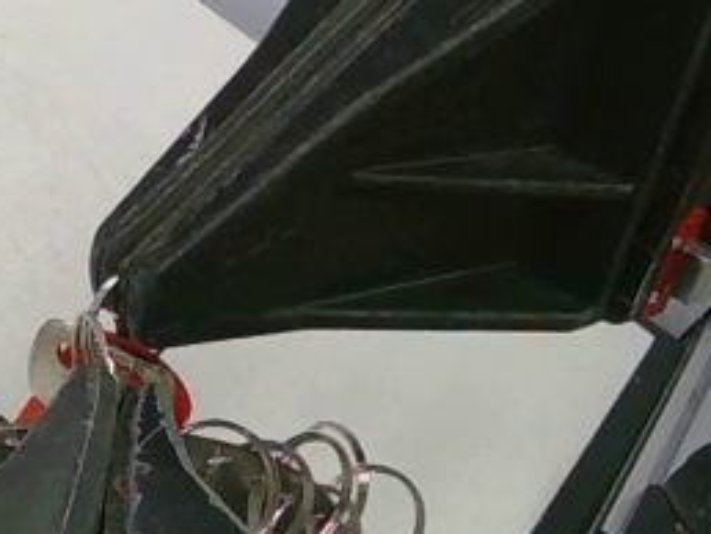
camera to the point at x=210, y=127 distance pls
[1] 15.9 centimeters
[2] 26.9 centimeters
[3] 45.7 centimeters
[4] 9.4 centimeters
1
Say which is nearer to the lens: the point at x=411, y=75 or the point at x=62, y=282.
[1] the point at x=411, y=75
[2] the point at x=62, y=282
1
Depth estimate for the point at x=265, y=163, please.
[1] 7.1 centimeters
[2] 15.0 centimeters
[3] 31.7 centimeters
2
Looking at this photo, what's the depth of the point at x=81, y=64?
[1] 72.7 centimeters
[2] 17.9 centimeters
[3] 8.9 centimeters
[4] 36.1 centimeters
1
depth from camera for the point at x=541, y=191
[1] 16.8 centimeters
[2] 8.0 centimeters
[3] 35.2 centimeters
1
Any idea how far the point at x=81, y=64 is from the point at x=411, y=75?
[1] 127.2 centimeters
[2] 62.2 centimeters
2
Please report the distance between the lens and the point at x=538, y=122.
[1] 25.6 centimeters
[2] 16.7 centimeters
2
